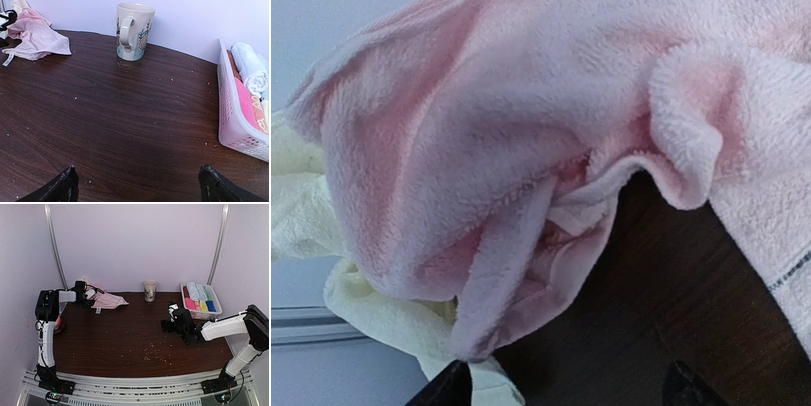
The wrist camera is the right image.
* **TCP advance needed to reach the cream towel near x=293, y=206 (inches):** 1.5
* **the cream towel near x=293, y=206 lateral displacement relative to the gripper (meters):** 0.128 to the left
